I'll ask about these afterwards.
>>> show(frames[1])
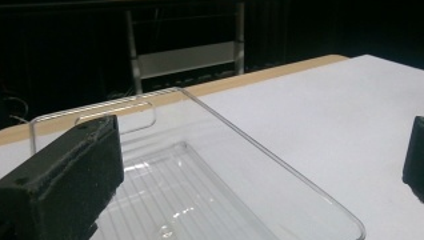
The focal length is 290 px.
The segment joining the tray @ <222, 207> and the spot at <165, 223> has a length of 5.4cm.
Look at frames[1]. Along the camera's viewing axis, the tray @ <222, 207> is 28.4cm out.
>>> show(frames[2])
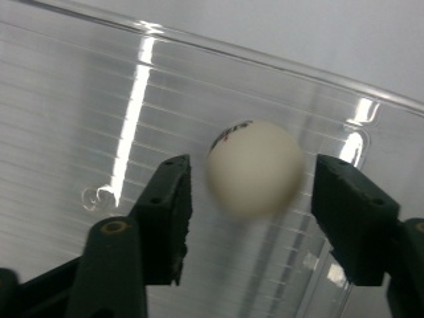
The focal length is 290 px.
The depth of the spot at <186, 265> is 16.2cm.
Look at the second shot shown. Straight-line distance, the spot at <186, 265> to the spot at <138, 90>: 9.9cm.
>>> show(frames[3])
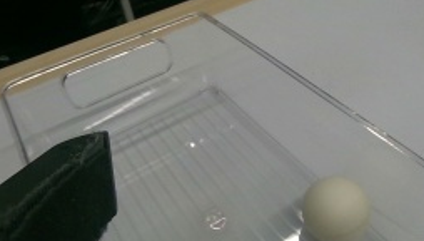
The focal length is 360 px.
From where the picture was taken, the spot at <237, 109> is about 32.2cm away.
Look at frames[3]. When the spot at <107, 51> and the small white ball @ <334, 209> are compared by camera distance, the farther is the spot at <107, 51>.
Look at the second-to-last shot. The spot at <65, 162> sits 16.0cm from the camera.
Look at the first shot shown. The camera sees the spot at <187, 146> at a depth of 37.7cm.
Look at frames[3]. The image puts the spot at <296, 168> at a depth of 26.7cm.
